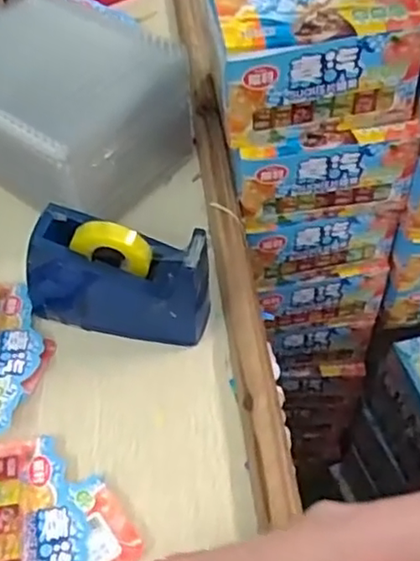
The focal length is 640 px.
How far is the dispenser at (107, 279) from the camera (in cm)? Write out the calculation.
Opposite edges: (26, 260), (209, 290)
Physical size: about 14.0 cm
Apparent size = sqrt((209 - 26)^2 + (290 - 260)^2) = 185 px
Depth = focal length * physical size / apparent size = 640 * 14.0 / 185 = 48.4 cm
